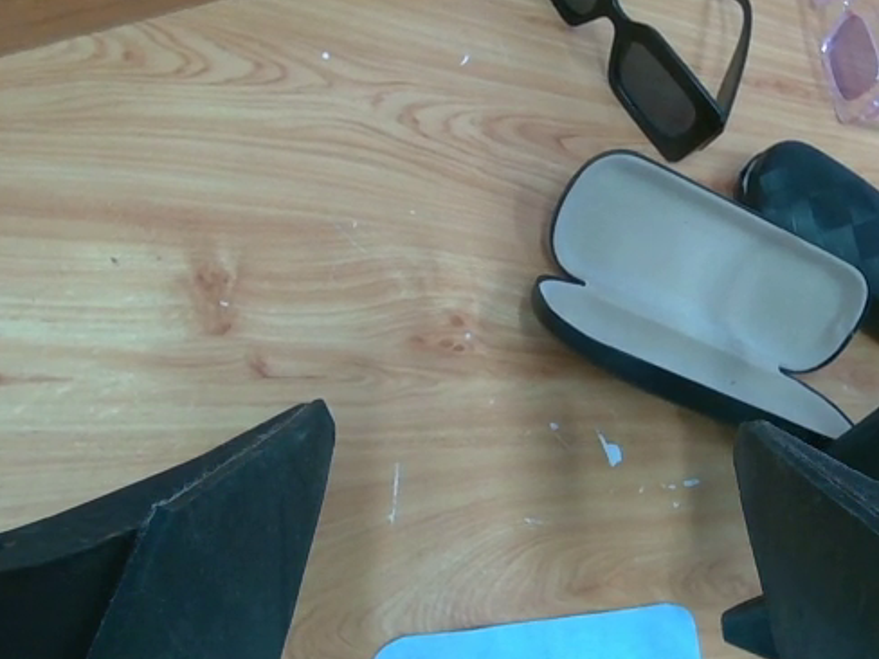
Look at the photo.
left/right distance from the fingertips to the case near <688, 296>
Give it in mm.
70 mm right.
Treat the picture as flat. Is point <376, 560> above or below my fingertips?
Below.
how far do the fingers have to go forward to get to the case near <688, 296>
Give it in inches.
5.8 in.
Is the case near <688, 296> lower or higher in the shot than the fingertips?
Higher.
